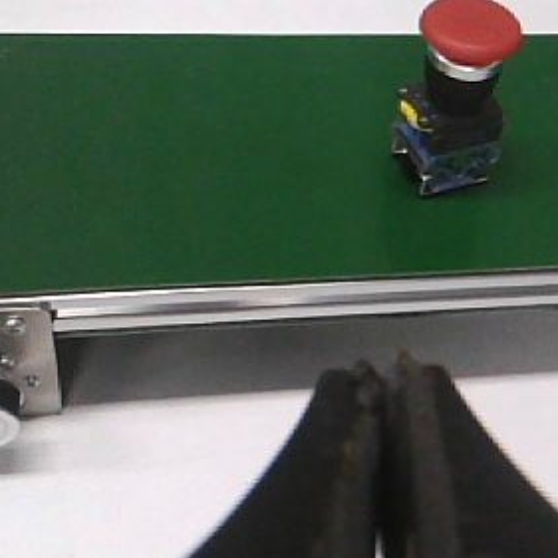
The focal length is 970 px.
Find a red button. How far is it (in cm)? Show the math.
Location: (475, 32)
Opposite edges: (421, 29), (521, 29)
Size in pixels = 521 − 421 = 100 px
Physical size ≈ 3.6 cm
Distance from the camera = focal length × physical size ÷ size in pixels = 970 × 3.6 ÷ 100 = 34.9 cm
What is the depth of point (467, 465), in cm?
9.2
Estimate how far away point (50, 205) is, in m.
0.370
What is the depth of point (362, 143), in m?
0.414
